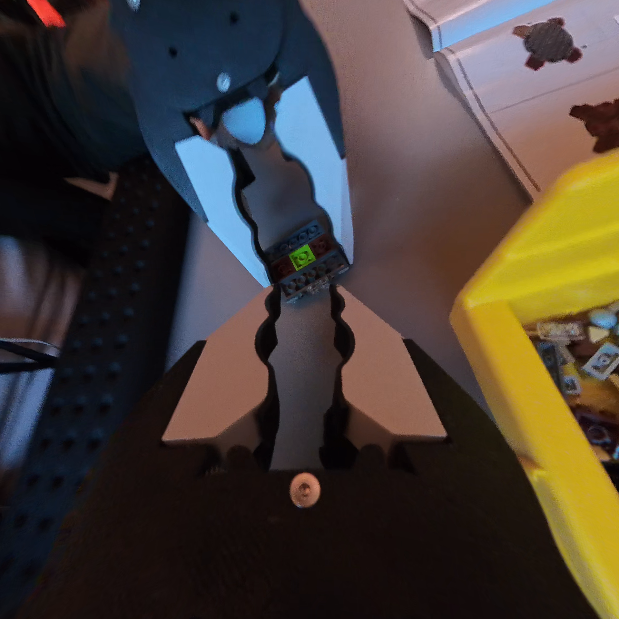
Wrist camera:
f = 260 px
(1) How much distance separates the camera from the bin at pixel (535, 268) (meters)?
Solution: 0.087 meters
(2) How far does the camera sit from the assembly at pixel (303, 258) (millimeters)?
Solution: 186 millimeters
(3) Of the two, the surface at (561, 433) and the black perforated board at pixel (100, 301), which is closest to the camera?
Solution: The surface at (561, 433)
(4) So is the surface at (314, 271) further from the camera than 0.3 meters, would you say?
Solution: No
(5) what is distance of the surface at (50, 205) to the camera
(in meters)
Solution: 0.253 meters
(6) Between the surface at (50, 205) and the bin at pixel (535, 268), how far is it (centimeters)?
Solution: 37.8 centimeters
